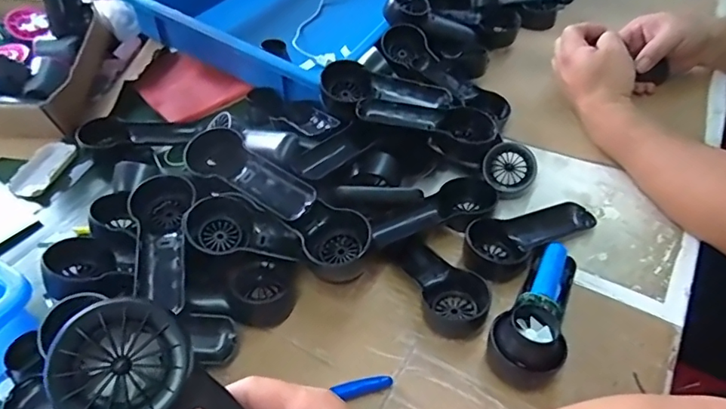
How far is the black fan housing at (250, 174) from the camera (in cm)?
48.2
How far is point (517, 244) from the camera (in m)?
0.497
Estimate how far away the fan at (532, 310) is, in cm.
43.8
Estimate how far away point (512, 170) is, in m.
0.535
